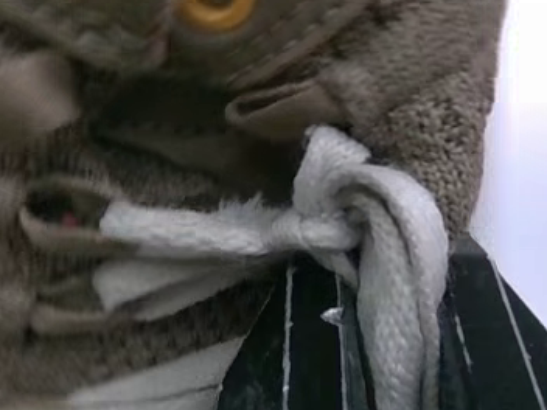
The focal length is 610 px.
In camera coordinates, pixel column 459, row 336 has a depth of 7 cm.
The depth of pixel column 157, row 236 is 8 cm.
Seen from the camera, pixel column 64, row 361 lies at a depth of 9 cm.
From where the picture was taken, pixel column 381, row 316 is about 7 cm away.
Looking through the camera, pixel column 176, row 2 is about 7 cm away.
